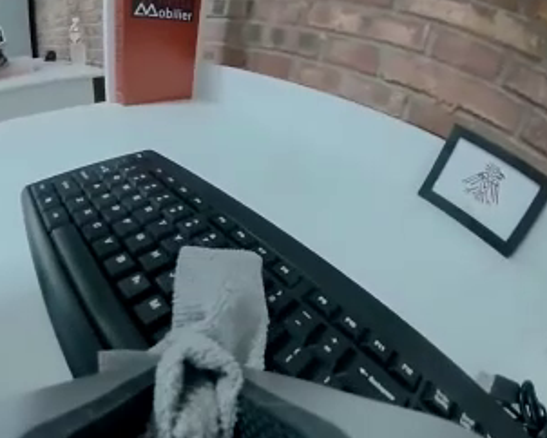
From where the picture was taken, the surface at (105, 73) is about 43.6 cm away.
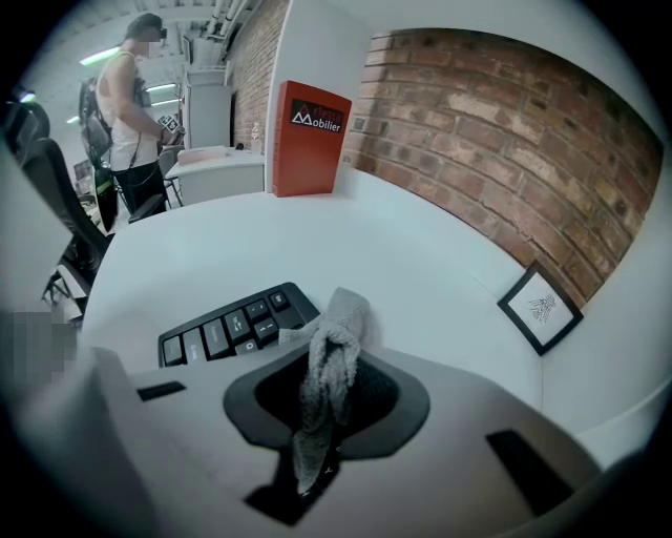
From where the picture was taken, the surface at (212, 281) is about 15.5 cm away.
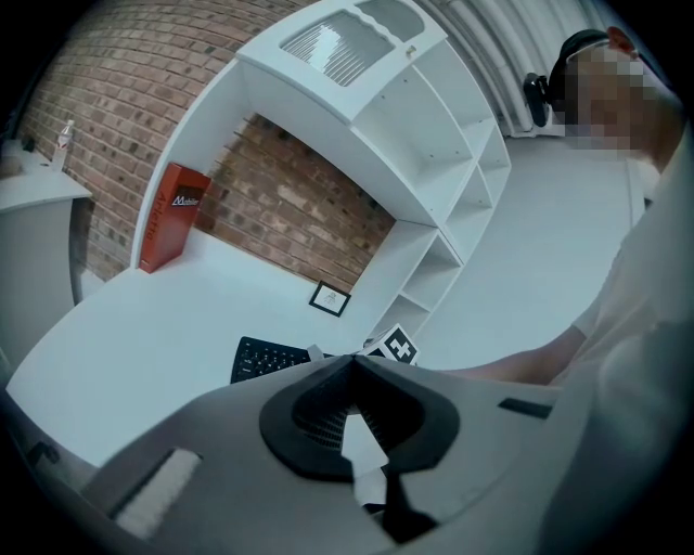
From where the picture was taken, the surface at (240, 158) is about 44.1 cm away.
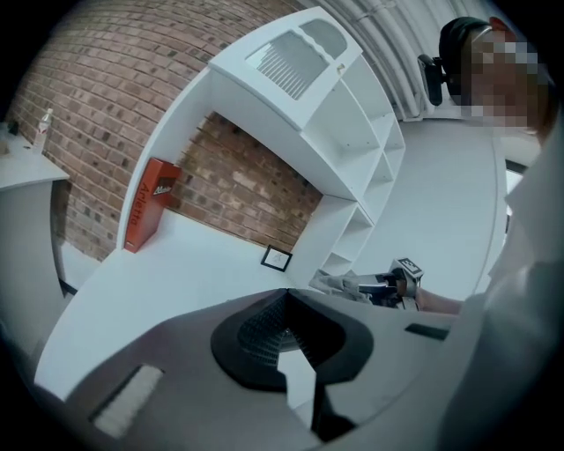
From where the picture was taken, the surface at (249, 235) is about 71.1 cm away.
